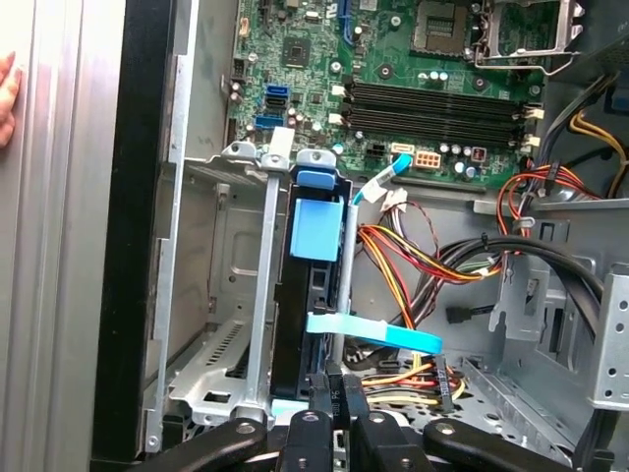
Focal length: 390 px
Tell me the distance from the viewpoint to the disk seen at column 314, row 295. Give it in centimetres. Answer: 17.9 centimetres
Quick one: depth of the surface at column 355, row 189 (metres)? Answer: 0.319 metres
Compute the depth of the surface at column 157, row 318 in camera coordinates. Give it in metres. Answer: 0.166 metres
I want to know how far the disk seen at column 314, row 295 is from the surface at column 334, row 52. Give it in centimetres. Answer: 21.2 centimetres
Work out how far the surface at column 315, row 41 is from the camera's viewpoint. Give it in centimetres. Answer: 30.2 centimetres
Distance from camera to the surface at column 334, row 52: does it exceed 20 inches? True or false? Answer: false
